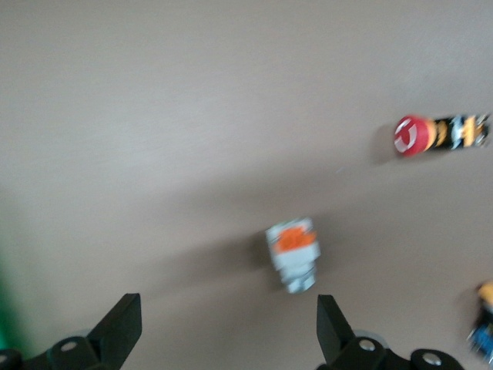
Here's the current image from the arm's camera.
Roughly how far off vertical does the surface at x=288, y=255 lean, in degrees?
84

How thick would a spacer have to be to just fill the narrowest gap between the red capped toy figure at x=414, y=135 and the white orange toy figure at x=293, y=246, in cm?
10.8

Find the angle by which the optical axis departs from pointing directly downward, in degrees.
7

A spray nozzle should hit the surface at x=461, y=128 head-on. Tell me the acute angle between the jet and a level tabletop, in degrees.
83

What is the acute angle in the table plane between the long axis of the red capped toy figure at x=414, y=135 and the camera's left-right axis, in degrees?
8

